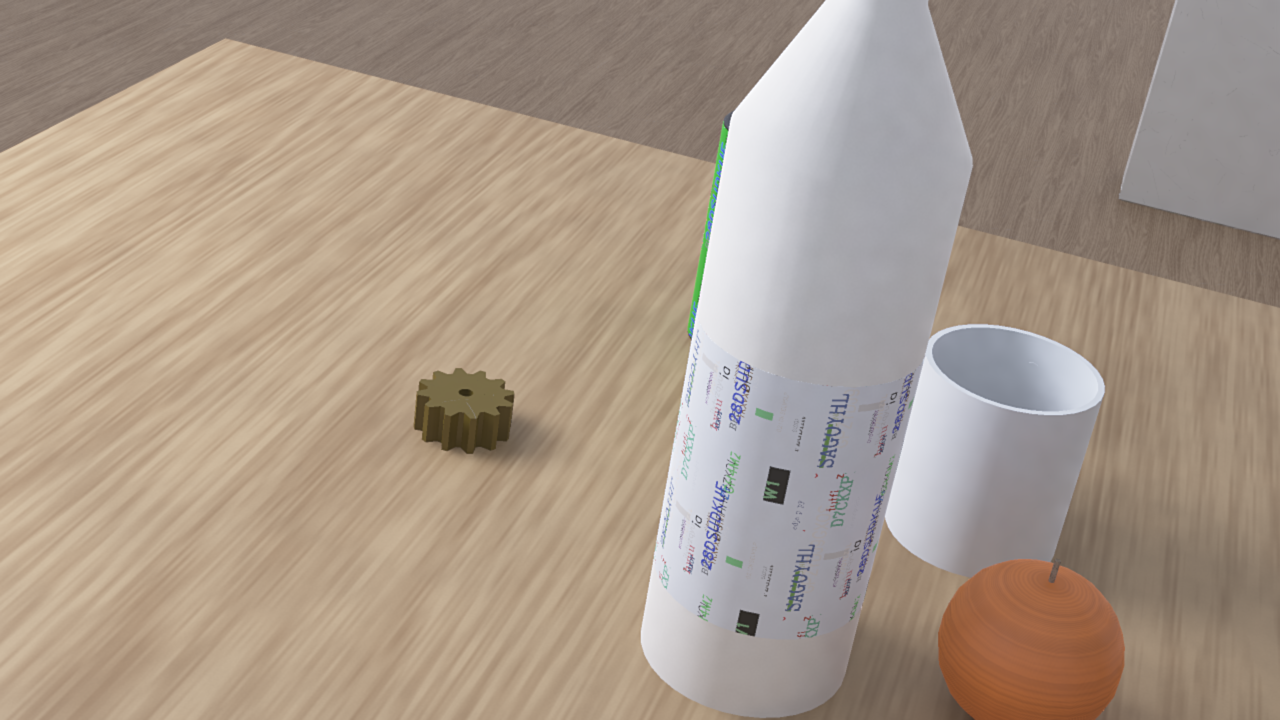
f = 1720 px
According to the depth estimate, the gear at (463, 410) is 82.9 cm from the camera.
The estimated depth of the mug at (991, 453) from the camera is 77.0 cm.
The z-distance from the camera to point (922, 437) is 79.3 cm.
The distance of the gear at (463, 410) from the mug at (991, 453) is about 25.0 cm.
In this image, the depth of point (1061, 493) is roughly 79.0 cm.
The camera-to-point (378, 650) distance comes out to 69.7 cm.
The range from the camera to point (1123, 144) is 350.7 cm.
